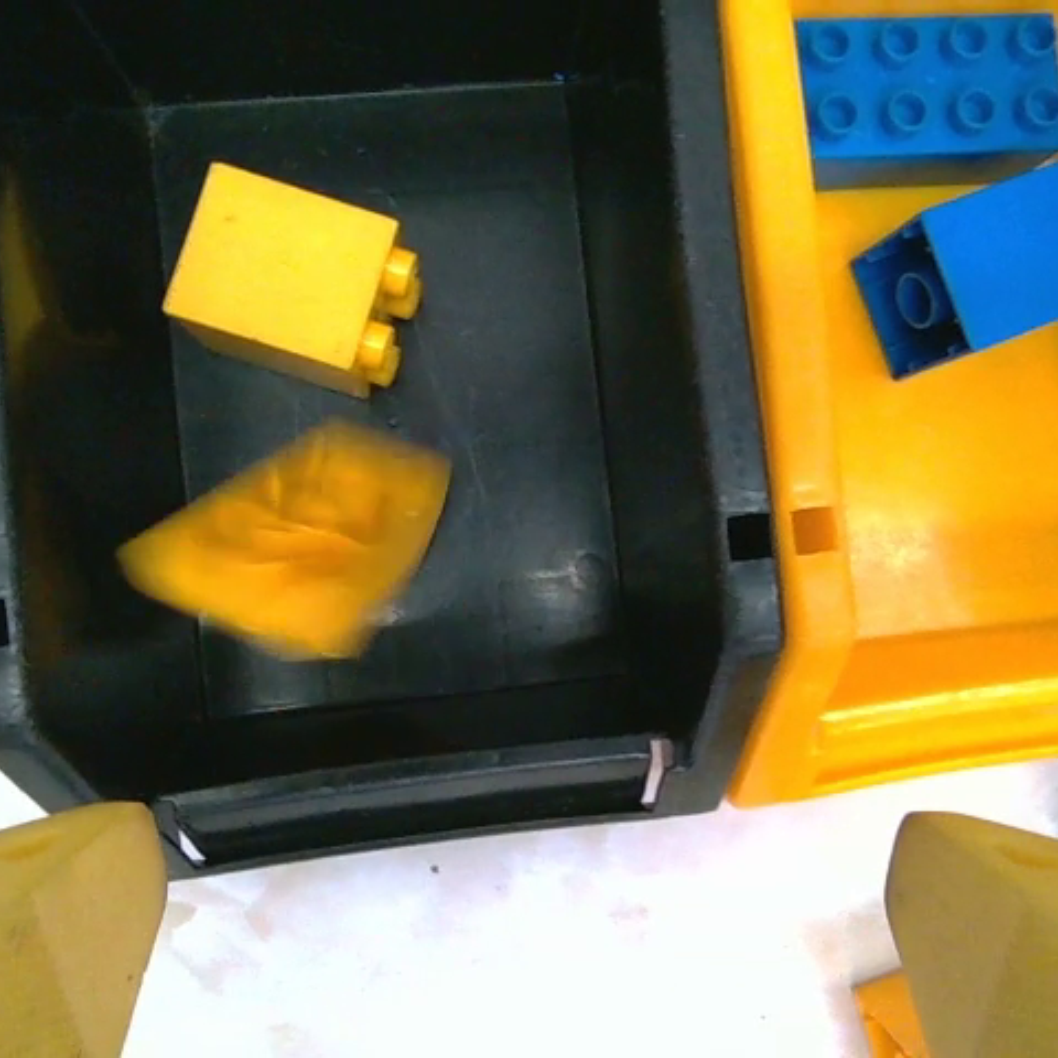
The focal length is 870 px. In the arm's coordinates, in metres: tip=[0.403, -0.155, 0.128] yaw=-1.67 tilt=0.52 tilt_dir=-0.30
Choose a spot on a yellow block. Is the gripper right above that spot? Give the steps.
Yellow block: at (292, 281)
Where the gripper would land: (481, 736)
Gap right in the image ≈ -0.038 m
Gap up in the image ≈ 0.089 m
Image right, in the arm's axes = (cos(yaw), sin(yaw)) = (cos(-1.67), sin(-1.67)) = (-0.099, -0.995)
Image up, in the arm's axes = (-sin(yaw), cos(yaw)) = (0.995, -0.099)
Move = gap right * image right + gap up * image up = -0.038 * (-0.099, -0.995) + 0.089 * (0.995, -0.099) = (0.092, 0.029) m
Target = tip + move = (0.403, -0.155) + (0.092, 0.029) = (0.495, -0.126) m
Distance to move = sqrt(0.092^2 + 0.029^2) = 0.096 m
Lined up (within 0.02 m)? 0.096 >= 0.02, so no
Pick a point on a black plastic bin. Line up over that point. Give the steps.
Black plastic bin: at (569, 666)
Where the gripper would land: (481, 736)
Gap right in the image ≈ 0.023 m
Gap up in the image ≈ 0.010 m
Image right, in the arm's axes = (cos(yaw), sin(yaw)) = (cos(-1.67), sin(-1.67)) = (-0.099, -0.995)
Image up, in the arm's axes = (-sin(yaw), cos(yaw)) = (0.995, -0.099)
Move = gap right * image right + gap up * image up = 0.023 * (-0.099, -0.995) + 0.010 * (0.995, -0.099) = (0.008, -0.024) m
Target = tip + move = (0.403, -0.155) + (0.008, -0.024) = (0.411, -0.179) m
Distance to move = sqrt(0.008^2 + (-0.024)^2) = 0.025 m
Lined up before moving (within 0.02 m)? 0.025 >= 0.02, so no
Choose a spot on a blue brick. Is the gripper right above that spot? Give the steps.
Blue brick: at (1010, 258)
Where the gripper would land: (481, 736)
Gap right in the image ≈ 0.110 m
Gap up in the image ≈ 0.099 m
Image right, in the arm's axes = (cos(yaw), sin(yaw)) = (cos(-1.67), sin(-1.67)) = (-0.099, -0.995)
Image up, in the arm's axes = (-sin(yaw), cos(yaw)) = (0.995, -0.099)
Move = gap right * image right + gap up * image up = 0.110 * (-0.099, -0.995) + 0.099 * (0.995, -0.099) = (0.088, -0.119) m
Target = tip + move = (0.403, -0.155) + (0.088, -0.119) = (0.491, -0.274) m
Distance to move = sqrt(0.088^2 + (-0.119)^2) = 0.148 m
Lined up (within 0.02 m)? 0.148 >= 0.02, so no
